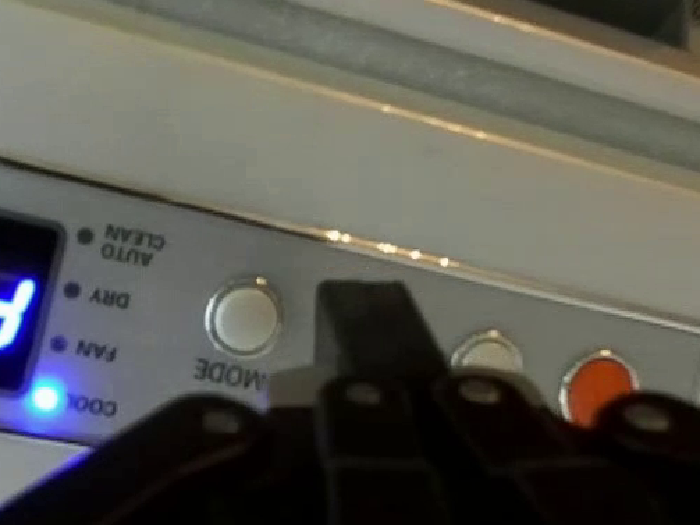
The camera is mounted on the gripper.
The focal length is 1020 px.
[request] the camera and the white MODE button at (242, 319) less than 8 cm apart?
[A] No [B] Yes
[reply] [A] No
